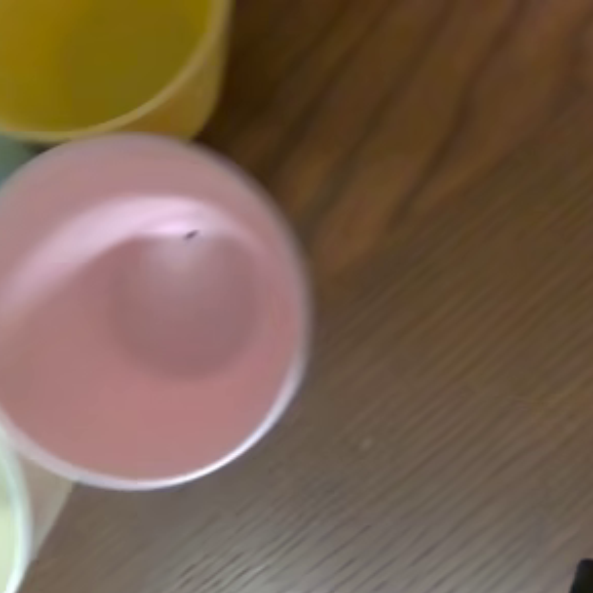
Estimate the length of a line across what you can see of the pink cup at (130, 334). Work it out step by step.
True size ≈ 7.5 cm
Opposite edges: (117, 486), (149, 137)
Apparent size = √((149 − 117)² + (486 − 137)²) = 350 px
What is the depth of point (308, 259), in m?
0.222
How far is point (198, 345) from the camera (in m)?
0.222
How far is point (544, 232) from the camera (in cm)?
21.8
